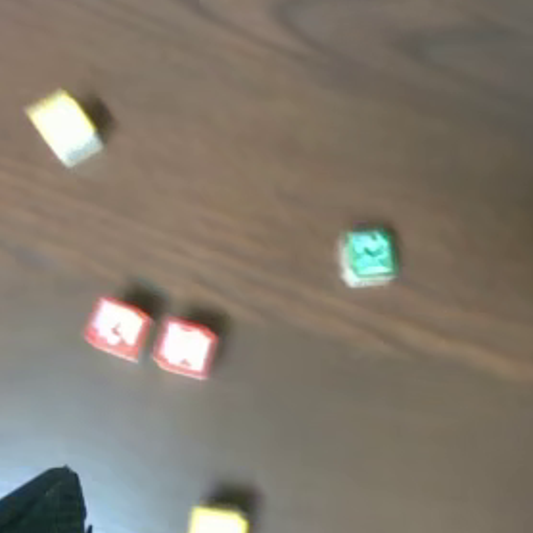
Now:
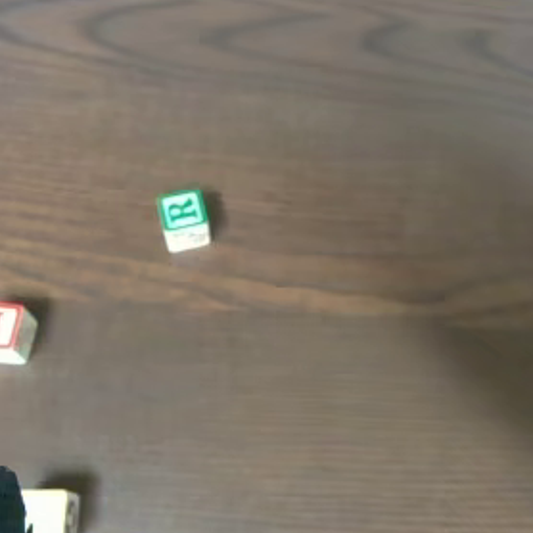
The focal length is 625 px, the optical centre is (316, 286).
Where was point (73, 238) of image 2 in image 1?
[255, 256]
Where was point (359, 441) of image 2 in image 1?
[495, 501]
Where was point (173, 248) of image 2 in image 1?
[351, 283]
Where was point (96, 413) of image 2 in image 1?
[265, 436]
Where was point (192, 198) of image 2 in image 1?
[383, 244]
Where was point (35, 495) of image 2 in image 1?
[219, 519]
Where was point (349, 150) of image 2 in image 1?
[529, 200]
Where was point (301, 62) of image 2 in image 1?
[495, 89]
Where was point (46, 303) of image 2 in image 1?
[226, 321]
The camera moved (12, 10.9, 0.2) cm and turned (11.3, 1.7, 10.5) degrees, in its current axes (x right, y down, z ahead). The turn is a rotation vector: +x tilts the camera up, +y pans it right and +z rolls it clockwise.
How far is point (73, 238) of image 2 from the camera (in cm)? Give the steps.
In image 1: (255, 256)
Lens distortion: small
Without the rotation = (255, 256) rotated by (-11.3, -1.7, -10.5) degrees = (242, 393)
Parallax in x = 242 - 73 = 169 px
Pixels from centre = 242 - 316 = -74 px
Depth = (focal length * move right - pixels from centre * move ahead) / parallax = (625 * 12 - (-74) * 0.2) / 169 = (7500 - (-14.8)) / 169 = 7514.8 / 169 = 44.5 cm
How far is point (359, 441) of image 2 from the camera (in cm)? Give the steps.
In image 1: (495, 501)
Lens distortion: small
Without the rotation = (495, 501) rotated by (-11.3, -1.7, -10.5) degrees = (541, 608)
Parallax in x = 541 - 359 = 182 px
Pixels from centre = 541 - 316 = 225 px
Depth = (focal length * move right - pixels from centre * move ahead) / parallax = (625 * 12 - 225 * 0.2) / 182 = (7500 - 45) / 182 = 7455 / 182 = 41.0 cm
